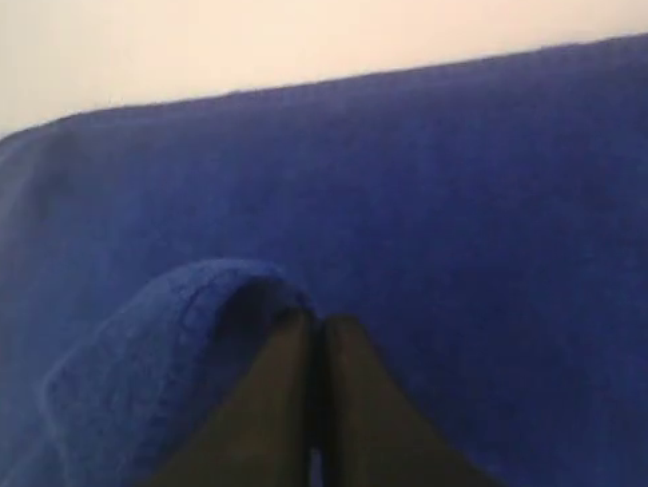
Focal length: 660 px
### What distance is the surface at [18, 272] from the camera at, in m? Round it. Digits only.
0.24

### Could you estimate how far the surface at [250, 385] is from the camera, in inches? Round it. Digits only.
4

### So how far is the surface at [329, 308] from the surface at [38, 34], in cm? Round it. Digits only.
17

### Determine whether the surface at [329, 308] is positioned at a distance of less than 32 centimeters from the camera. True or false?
True.

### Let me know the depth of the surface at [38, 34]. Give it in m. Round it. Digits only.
0.26

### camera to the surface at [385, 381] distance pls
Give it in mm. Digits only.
93

